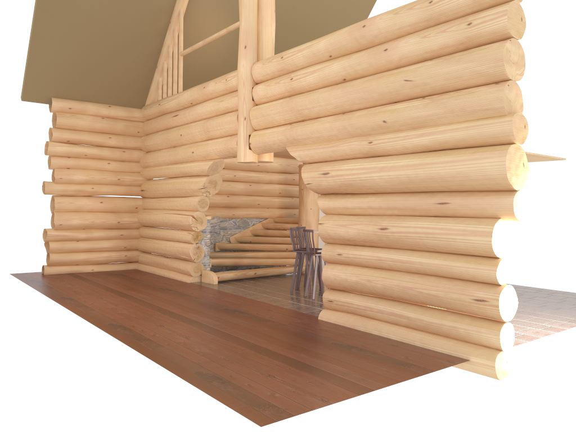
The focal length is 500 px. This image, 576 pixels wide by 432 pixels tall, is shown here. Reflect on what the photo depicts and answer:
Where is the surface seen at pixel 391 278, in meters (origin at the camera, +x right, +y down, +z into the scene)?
(1.39, 0.84, 6.73)

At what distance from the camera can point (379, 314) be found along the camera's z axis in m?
6.90

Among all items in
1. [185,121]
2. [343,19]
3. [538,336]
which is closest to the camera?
[538,336]

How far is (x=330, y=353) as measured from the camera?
19.4ft

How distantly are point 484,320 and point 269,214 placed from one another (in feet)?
29.2

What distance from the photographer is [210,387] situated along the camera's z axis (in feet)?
15.5

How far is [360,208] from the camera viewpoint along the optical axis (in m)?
7.32

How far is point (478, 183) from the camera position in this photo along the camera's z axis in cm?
576

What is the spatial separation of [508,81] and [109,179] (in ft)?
34.2

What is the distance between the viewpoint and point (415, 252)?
650 centimetres

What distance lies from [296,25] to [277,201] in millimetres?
5073

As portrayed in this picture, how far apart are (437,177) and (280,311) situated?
3.60 meters

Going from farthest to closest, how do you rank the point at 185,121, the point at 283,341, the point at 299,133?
the point at 185,121 > the point at 299,133 > the point at 283,341

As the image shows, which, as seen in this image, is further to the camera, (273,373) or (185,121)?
(185,121)

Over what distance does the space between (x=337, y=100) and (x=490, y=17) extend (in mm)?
2508

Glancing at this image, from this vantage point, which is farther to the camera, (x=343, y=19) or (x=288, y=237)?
(x=343, y=19)

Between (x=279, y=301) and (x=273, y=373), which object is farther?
(x=279, y=301)

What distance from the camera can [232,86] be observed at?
398 inches

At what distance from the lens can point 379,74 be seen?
702 cm

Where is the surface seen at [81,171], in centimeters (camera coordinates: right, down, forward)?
(-528, -114, 1275)

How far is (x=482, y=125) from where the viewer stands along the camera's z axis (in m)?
5.74

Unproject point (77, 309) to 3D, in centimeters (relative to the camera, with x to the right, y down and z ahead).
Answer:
(-347, 155, 823)

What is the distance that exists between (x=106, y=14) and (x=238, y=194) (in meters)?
5.39
